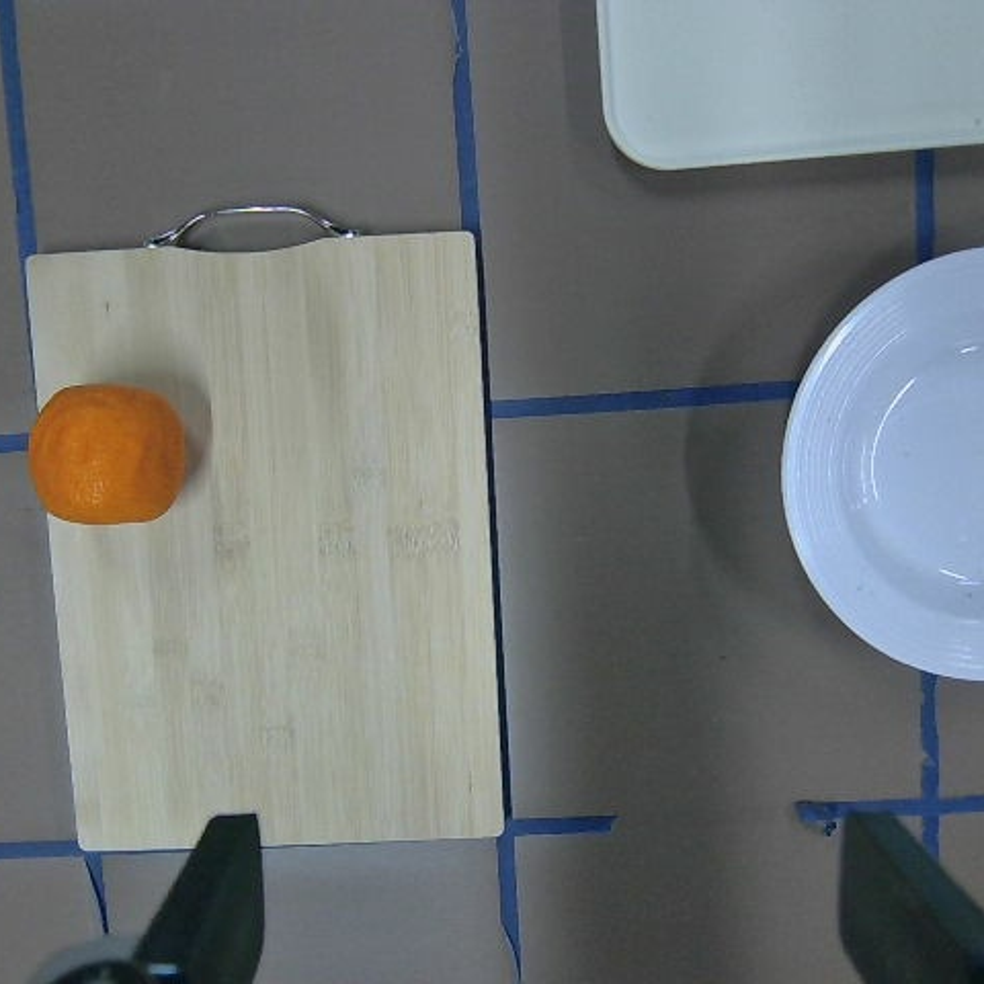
Prompt: Would a person carrying the plate at 952,445 over to the orange at 105,452 have to move it toward the right or the left side of the photo?
Response: left

Prompt: Would the fingertips undershoot the level of the plate at 952,445 were the gripper moved 0.2 metres forward along its axis? Return a boolean.
Response: true

